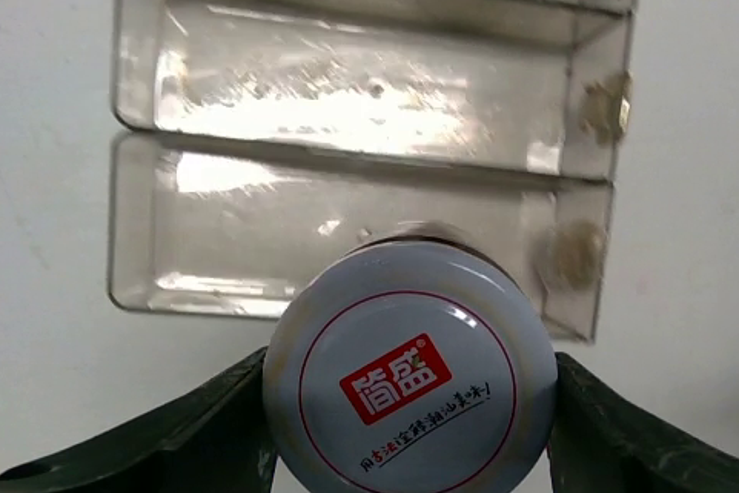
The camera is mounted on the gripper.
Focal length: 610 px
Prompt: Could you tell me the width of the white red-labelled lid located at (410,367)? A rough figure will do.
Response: That'd be about 6 centimeters.

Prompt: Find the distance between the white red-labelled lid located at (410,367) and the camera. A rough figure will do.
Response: About 12 centimeters.

